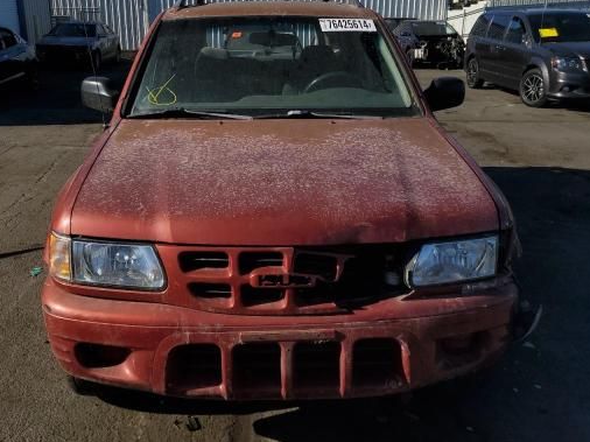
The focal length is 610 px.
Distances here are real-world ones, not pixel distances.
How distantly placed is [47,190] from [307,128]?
3935mm

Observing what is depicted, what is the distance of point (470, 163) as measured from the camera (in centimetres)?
277

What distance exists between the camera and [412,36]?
1874cm

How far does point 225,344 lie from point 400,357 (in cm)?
64

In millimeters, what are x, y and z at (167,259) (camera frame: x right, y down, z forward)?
(-460, 138, 2182)

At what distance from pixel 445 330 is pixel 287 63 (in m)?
2.01

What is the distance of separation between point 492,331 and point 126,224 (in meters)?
1.45

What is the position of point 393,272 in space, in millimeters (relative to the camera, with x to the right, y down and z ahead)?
(364, 189, 2285)

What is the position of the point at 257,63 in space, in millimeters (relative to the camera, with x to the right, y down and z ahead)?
(-225, -934, 3583)

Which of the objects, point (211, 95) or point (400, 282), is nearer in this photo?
point (400, 282)

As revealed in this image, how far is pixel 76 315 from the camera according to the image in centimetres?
223

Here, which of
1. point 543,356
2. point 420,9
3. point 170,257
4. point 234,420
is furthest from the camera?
point 420,9

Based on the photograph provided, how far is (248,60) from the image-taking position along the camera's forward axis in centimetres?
359

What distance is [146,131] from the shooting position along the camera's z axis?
3053mm

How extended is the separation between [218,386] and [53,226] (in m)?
0.89

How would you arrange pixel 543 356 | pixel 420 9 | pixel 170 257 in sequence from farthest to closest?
1. pixel 420 9
2. pixel 543 356
3. pixel 170 257

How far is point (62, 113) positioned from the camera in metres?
10.8

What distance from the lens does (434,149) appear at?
2873 mm

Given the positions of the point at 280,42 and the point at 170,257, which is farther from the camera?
the point at 280,42

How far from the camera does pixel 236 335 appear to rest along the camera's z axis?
7.05 feet

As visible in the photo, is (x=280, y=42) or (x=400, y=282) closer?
(x=400, y=282)

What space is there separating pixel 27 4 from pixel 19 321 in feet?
61.5

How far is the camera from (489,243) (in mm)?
2344
